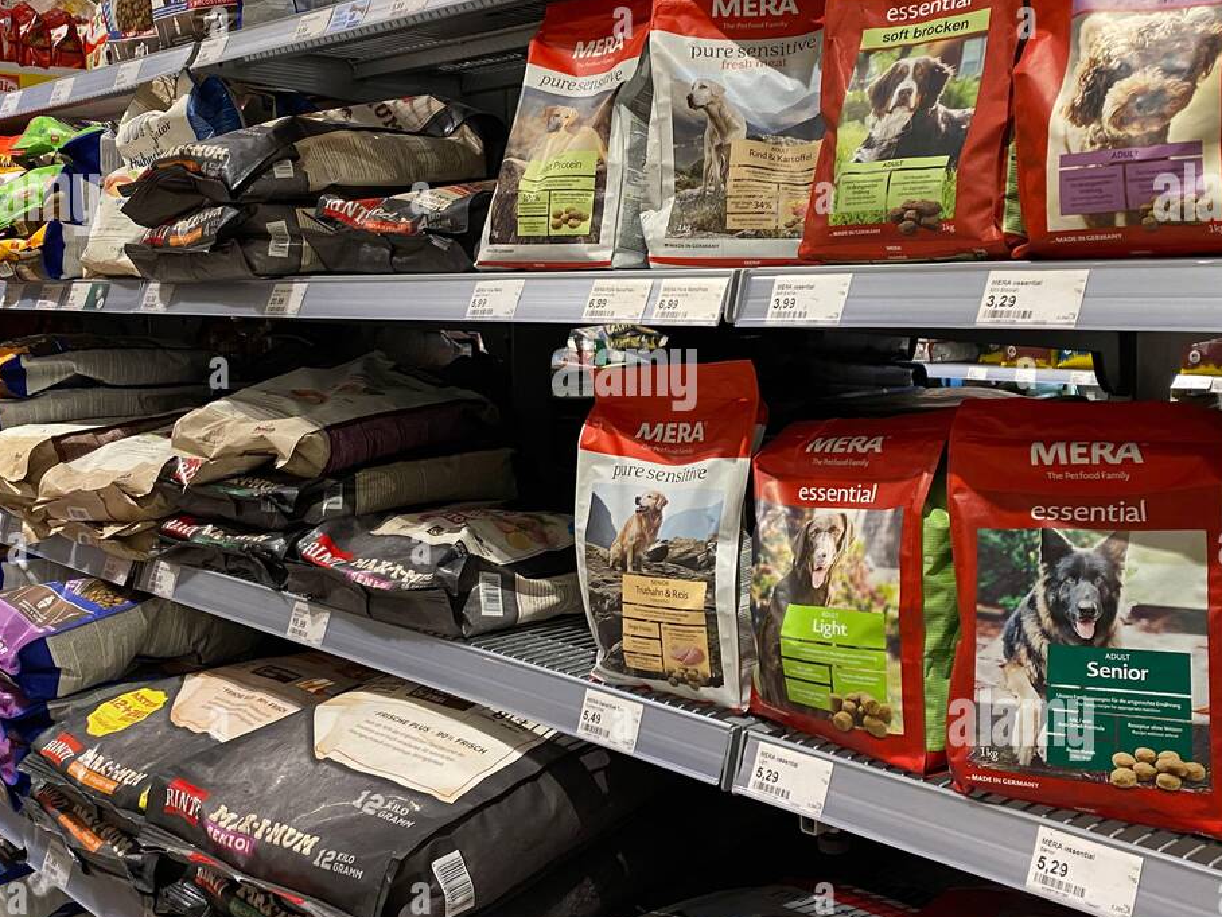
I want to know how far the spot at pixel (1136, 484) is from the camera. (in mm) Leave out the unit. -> 996
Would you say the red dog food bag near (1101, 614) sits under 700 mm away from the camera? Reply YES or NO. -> NO
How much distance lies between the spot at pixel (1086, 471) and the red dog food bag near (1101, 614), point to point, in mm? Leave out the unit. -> 85
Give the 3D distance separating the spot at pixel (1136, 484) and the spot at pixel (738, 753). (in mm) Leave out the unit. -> 315
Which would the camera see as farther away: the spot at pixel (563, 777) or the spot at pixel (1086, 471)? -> spot at pixel (563, 777)
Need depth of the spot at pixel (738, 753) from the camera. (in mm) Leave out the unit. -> 1126
